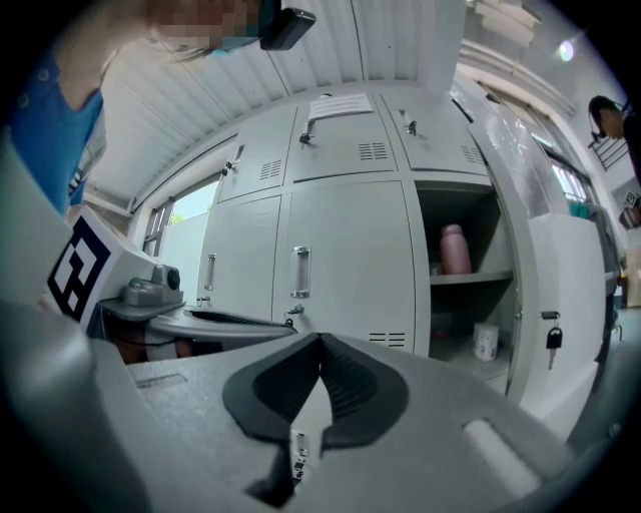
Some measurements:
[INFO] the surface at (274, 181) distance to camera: 39.3 centimetres.
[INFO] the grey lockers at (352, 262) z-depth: 29.6 centimetres.
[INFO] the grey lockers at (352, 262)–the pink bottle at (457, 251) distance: 28.5 centimetres.
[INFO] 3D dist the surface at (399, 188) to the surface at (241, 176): 47.7 centimetres.
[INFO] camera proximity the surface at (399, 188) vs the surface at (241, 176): The surface at (399, 188).
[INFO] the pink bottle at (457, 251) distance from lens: 30.9 centimetres.
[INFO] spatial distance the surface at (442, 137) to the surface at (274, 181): 49.8 centimetres.
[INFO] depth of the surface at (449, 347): 32.8 centimetres.
